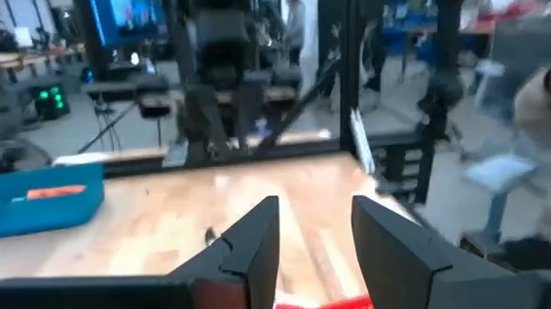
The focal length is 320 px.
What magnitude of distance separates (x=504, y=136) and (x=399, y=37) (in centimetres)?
249.2

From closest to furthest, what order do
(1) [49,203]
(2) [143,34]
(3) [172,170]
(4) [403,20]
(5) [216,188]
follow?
(1) [49,203]
(5) [216,188]
(3) [172,170]
(2) [143,34]
(4) [403,20]

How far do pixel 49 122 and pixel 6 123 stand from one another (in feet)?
1.292

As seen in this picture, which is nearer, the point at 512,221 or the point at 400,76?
the point at 512,221

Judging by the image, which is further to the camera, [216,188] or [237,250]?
[216,188]

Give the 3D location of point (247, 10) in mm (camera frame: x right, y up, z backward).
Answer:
(-29, 151, -329)

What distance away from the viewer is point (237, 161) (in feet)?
2.440

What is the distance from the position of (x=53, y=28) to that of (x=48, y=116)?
1362 mm

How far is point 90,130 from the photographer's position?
134.67 inches

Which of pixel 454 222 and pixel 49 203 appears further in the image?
pixel 454 222

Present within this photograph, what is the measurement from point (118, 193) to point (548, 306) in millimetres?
704

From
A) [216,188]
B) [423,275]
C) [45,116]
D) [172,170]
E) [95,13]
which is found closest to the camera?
[423,275]

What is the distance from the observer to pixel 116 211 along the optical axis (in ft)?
1.919

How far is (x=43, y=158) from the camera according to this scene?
2.313m

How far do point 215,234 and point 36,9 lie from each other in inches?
203.46

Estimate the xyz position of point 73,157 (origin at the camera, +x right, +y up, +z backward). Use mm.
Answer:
(-519, -9, -819)

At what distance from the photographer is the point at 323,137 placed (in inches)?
33.57

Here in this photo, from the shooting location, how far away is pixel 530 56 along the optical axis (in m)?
2.318

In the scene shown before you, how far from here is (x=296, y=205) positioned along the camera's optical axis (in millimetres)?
571

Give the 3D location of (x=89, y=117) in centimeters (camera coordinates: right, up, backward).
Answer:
(-229.1, 46.0, -390.9)

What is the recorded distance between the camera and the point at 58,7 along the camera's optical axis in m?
4.326

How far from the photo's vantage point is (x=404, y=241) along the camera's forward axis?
70 millimetres

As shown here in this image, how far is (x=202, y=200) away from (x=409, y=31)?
4.944 metres
